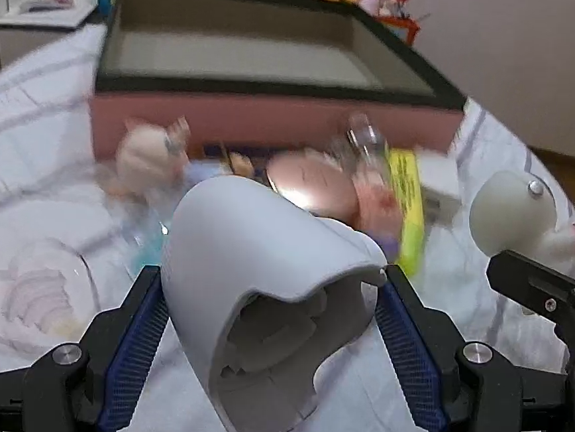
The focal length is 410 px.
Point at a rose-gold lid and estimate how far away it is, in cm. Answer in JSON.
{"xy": [301, 178], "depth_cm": 19.2}
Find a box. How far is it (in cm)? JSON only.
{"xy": [253, 64], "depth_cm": 38.9}
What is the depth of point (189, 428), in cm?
13.2
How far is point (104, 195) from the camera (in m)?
0.219
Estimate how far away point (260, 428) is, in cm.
8.9
